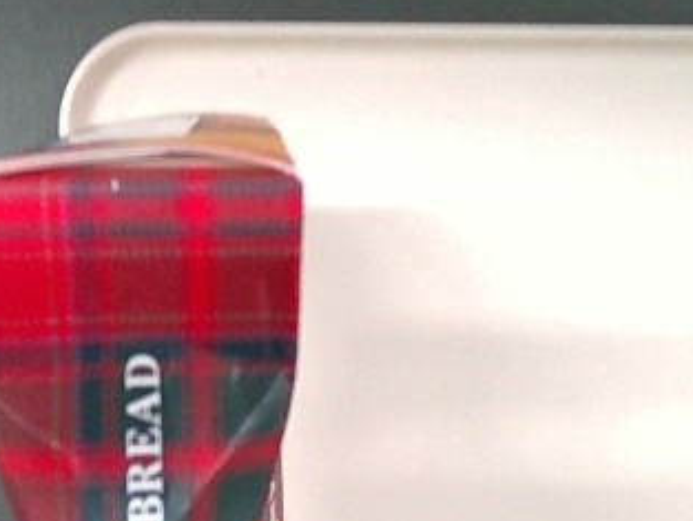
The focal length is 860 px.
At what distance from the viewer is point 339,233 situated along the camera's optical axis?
313mm

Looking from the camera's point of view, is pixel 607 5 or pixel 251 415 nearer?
pixel 251 415

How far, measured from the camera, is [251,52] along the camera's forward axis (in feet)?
0.997

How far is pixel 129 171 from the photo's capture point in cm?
9.7

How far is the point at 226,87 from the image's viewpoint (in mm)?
302

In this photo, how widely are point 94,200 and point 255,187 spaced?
1.9 cm

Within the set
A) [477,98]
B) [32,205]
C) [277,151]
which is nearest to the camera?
[32,205]

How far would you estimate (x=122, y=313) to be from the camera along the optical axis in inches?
3.85

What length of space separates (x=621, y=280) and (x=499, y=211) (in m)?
0.053

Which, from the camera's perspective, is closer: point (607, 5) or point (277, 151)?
point (277, 151)

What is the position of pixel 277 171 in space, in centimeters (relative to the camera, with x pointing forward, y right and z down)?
(10.2, -0.8, -1.0)

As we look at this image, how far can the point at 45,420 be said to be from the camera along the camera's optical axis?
97 mm

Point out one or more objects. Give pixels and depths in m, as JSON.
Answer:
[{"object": "red cookie box", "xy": [140, 440], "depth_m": 0.099}]

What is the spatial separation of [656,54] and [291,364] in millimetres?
270

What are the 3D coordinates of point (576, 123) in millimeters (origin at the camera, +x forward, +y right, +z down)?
(328, 81, -49)

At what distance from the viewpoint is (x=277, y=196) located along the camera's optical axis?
102mm

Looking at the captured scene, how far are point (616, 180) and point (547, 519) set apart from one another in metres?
0.128

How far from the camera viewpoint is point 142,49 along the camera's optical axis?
0.971ft
